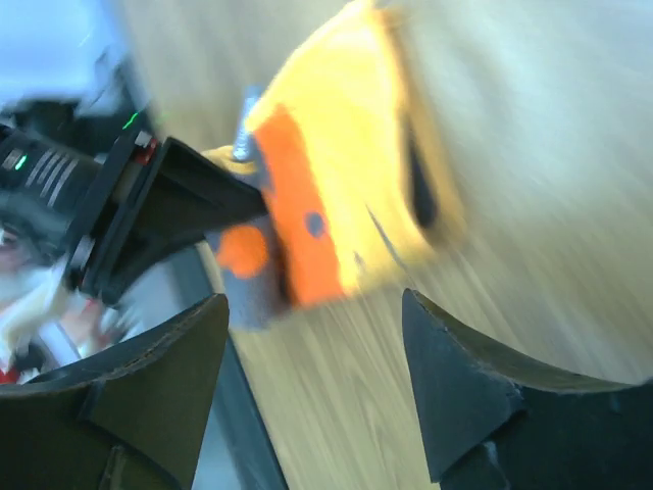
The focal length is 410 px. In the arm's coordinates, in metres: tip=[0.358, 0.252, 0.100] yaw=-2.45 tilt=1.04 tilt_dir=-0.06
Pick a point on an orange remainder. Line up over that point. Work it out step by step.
Orange remainder: pixel (291, 196)
Spot straight below the gripper: (438, 263)
Gap right in the picture ≈ -0.110 m
Gap up in the picture ≈ 0.024 m
Picture right, in the arm's axes = (cos(yaw), sin(yaw)) = (cos(-2.45), sin(-2.45)) = (-0.770, -0.638)
Picture up, in the arm's axes = (-sin(yaw), cos(yaw)) = (0.638, -0.770)
Move = gap right * picture right + gap up * picture up = -0.110 * (-0.770, -0.638) + 0.024 * (0.638, -0.770) = (0.100, 0.052) m
New position = tip + move = (0.358, 0.252) + (0.100, 0.052) = (0.458, 0.304) m
Distance to move = sqrt(0.100^2 + 0.052^2) = 0.113 m
Lined up before the move (within 0.02 m)? 0.113 >= 0.02, so no
